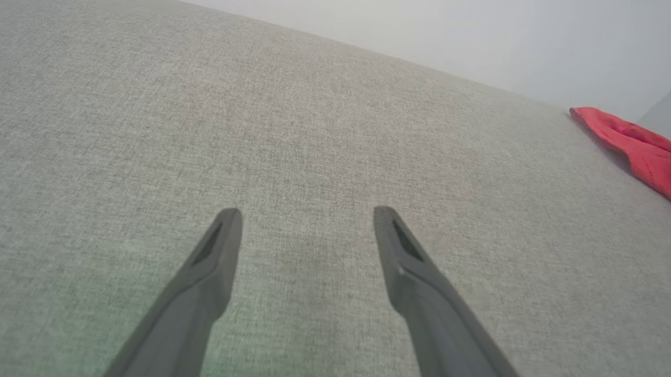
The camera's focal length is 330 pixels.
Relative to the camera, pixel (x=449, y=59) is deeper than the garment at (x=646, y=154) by 0.279m.
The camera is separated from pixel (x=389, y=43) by 0.556m.
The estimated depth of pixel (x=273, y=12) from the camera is 0.511m.
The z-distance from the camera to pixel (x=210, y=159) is 0.173m.
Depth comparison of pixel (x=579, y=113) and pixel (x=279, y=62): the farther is pixel (x=579, y=113).
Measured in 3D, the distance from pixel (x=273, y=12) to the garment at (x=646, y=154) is 0.496m.
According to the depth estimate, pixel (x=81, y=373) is 0.101m from the camera.
